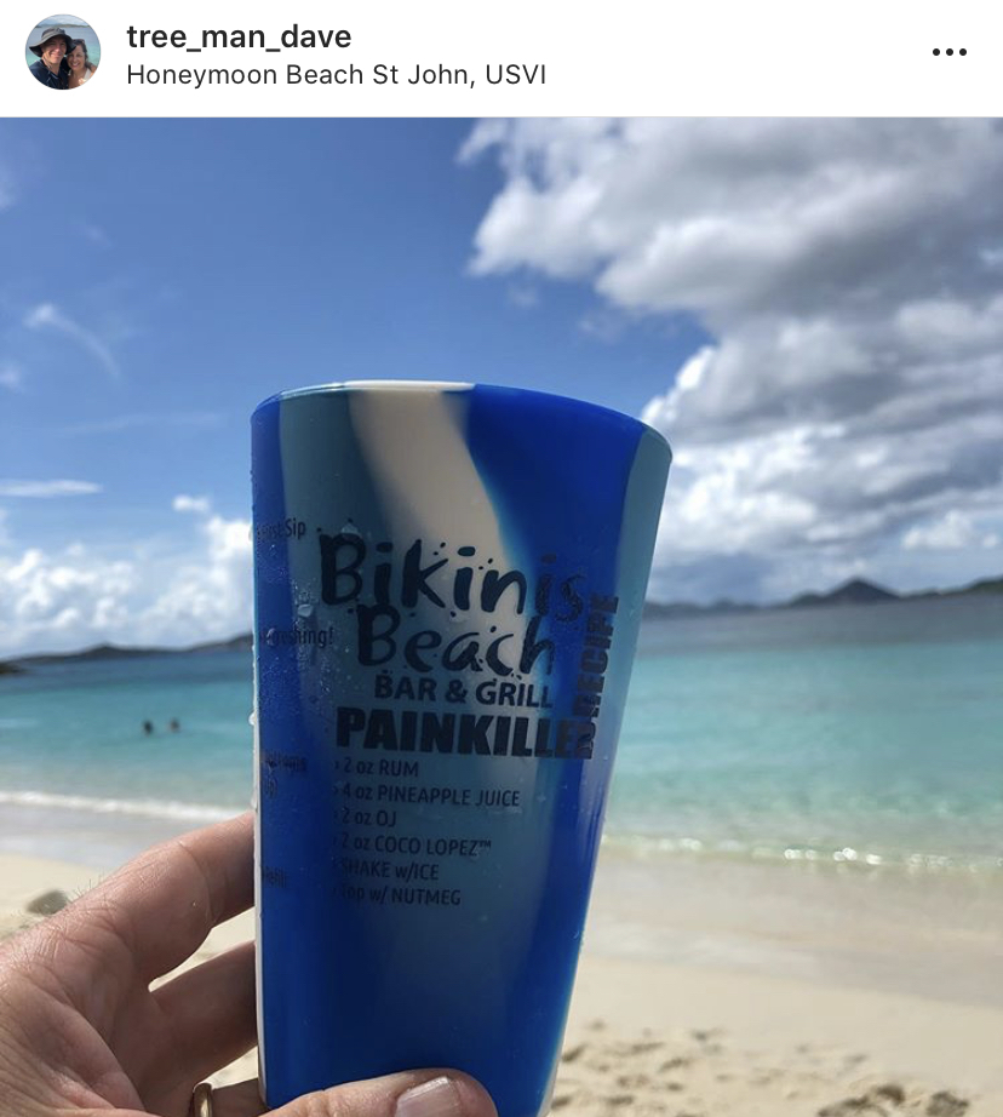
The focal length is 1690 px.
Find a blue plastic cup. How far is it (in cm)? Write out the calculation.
Pixel: (434, 721)
Opposite edges: (403, 1066), (470, 388)
Span in the image = √((470 − 403)² + (1066 − 388)²) = 681 px
Real span ≈ 13.5 cm
Distance = focal length × real span ÷ span in the image = 1690 × 13.5 ÷ 681 = 33.5 cm
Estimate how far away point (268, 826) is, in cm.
34.9
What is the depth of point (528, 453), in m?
0.330
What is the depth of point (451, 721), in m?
0.331
